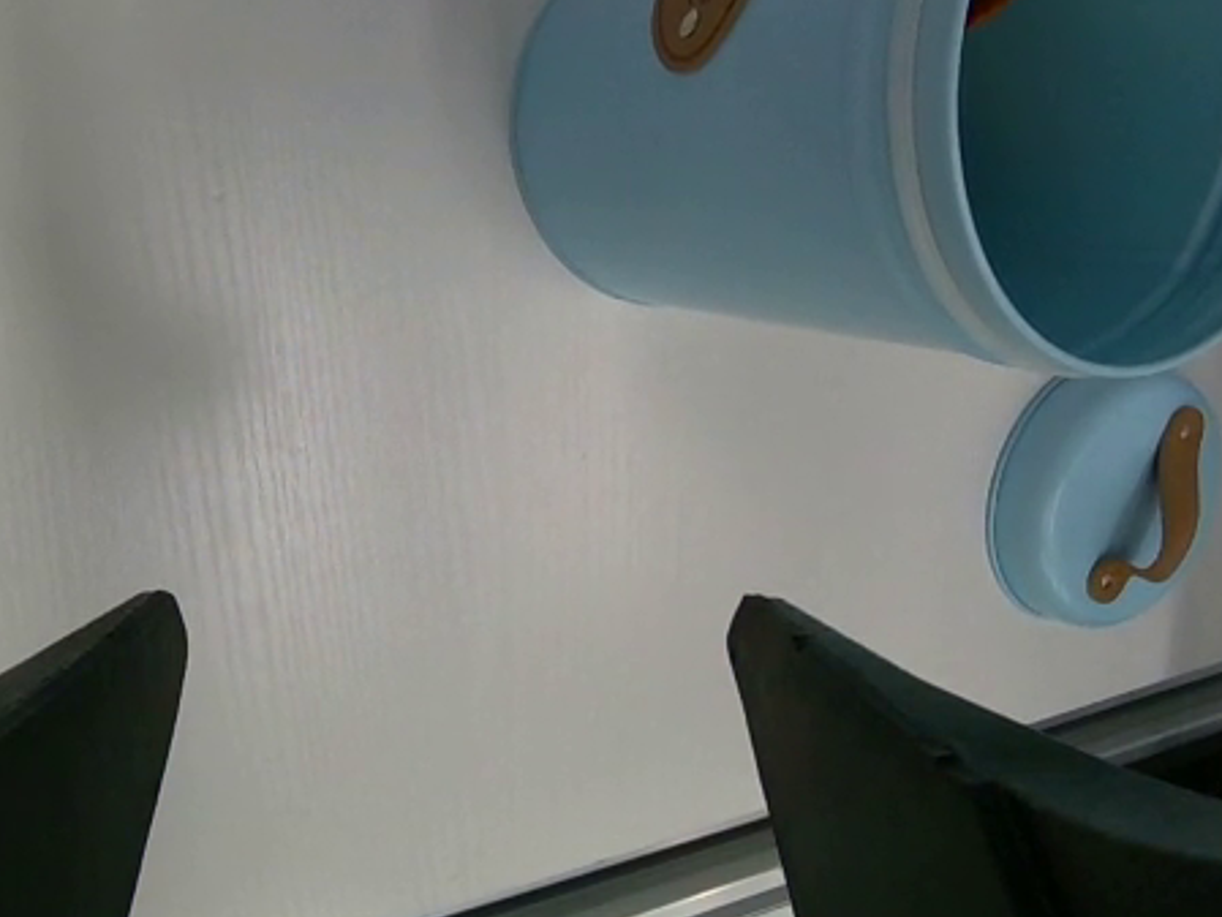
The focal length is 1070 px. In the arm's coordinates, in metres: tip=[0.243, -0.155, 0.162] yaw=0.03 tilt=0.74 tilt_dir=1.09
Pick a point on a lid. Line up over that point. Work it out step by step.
Lid: pixel (1111, 466)
Where the gripper would land: (239, 432)
Offset right in the image: about 0.320 m
Offset up in the image: about -0.029 m
Image right, in the arm's axes = (cos(yaw), sin(yaw)) = (cos(0.03), sin(0.03)) = (1.000, 0.030)
Image up, in the arm's axes = (-sin(yaw), cos(yaw)) = (-0.030, 1.000)
Move = offset right * image right + offset up * image up = 0.320 * (1.000, 0.030) + (-0.029) * (-0.030, 1.000) = (0.321, -0.019) m
Goal = tip + move = (0.243, -0.155) + (0.321, -0.019) = (0.564, -0.174) m
Length of the move = sqrt(0.321^2 + (-0.019)^2) = 0.322 m
Lined up to begin with (within 0.02 m)? 0.322 >= 0.02, so no
